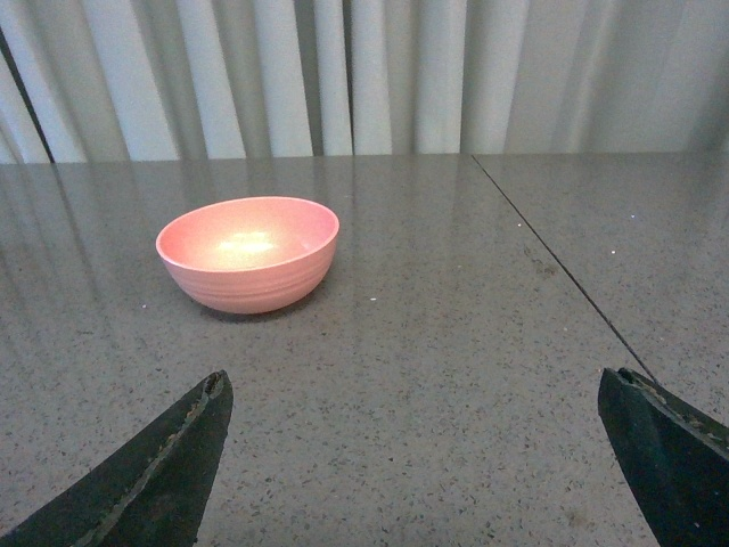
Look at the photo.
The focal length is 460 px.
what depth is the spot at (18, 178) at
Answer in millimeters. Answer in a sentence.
From where the picture was taken, the spot at (18, 178) is about 644 millimeters away.
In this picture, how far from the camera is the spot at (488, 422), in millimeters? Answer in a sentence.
The distance between the camera and the spot at (488, 422) comes out to 251 millimeters.
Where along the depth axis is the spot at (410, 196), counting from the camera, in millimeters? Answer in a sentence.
In this image, the depth of the spot at (410, 196) is roughly 561 millimeters.
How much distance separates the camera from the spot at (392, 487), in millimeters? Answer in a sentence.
The camera sees the spot at (392, 487) at a depth of 217 millimeters.
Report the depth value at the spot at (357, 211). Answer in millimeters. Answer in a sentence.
The spot at (357, 211) has a depth from the camera of 521 millimeters.
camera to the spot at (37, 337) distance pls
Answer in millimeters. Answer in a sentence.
Relative to the camera, the spot at (37, 337) sits at a depth of 319 millimeters.
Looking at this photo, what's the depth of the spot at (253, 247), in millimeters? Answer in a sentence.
In camera coordinates, the spot at (253, 247) has a depth of 402 millimeters.
